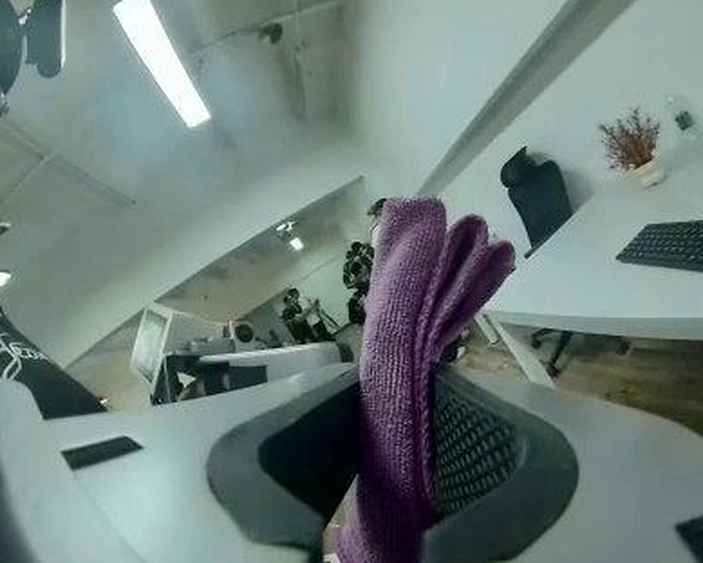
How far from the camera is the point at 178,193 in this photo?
10.202 feet

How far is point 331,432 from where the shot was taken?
85 millimetres

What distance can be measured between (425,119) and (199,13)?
1.891 metres

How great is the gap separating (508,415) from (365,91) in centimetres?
293.9

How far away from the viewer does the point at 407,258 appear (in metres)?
0.096

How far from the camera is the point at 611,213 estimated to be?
0.637m

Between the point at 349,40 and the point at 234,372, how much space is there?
2874 mm

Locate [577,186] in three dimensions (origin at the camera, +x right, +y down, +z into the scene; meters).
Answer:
(1.213, -0.478, 1.098)

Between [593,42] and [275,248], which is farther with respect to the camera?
[275,248]

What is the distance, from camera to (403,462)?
9.0 cm

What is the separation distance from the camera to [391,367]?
0.306ft

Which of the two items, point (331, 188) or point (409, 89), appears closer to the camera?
point (409, 89)

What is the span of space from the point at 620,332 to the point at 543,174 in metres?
1.210

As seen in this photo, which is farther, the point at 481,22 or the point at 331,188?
the point at 331,188

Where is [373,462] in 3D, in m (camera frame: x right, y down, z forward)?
(0.006, 0.067, 0.094)

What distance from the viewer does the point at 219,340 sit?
0.236 meters

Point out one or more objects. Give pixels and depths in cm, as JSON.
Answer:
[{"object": "purple cloth", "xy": [409, 336], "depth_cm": 9.3}]

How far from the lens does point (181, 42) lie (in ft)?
4.697
